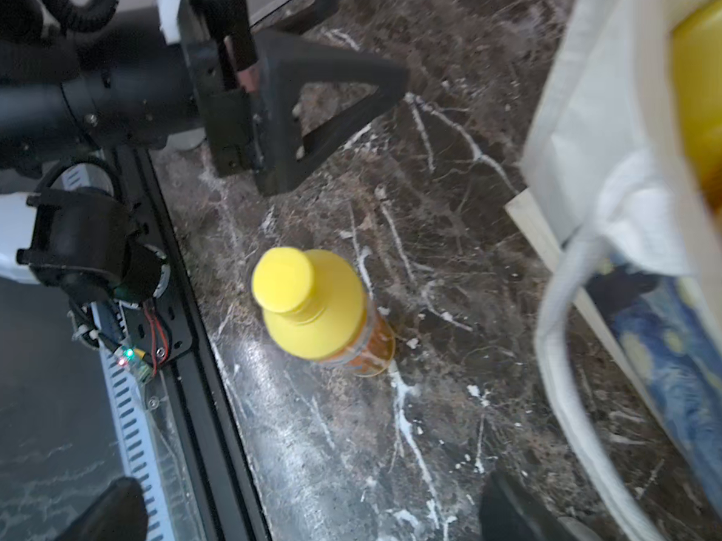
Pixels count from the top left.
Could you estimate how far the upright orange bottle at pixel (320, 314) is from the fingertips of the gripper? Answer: around 9.9 cm
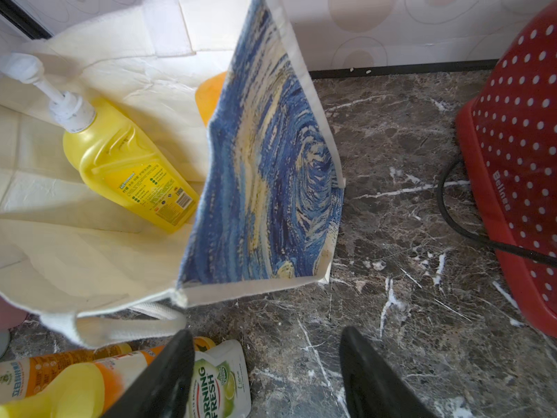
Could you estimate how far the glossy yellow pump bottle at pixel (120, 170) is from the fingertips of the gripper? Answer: around 27.9 cm
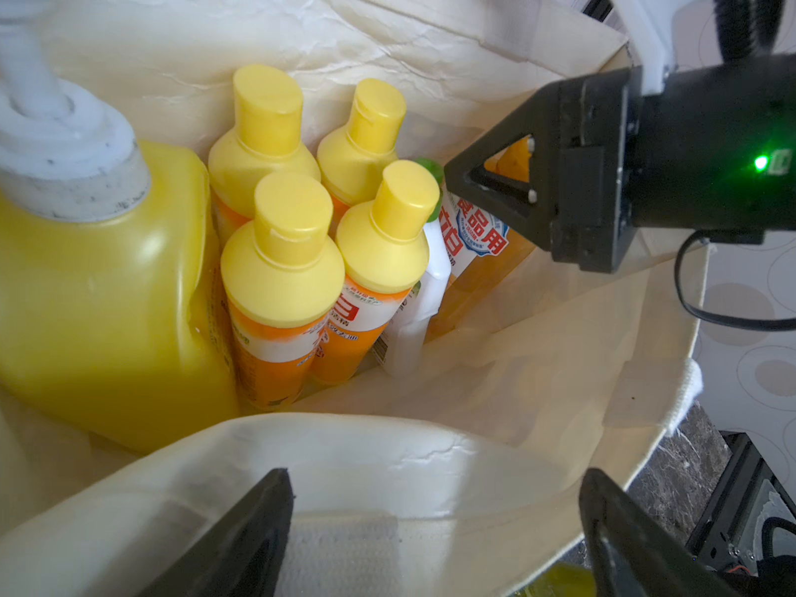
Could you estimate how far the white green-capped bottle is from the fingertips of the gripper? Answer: around 17.6 cm
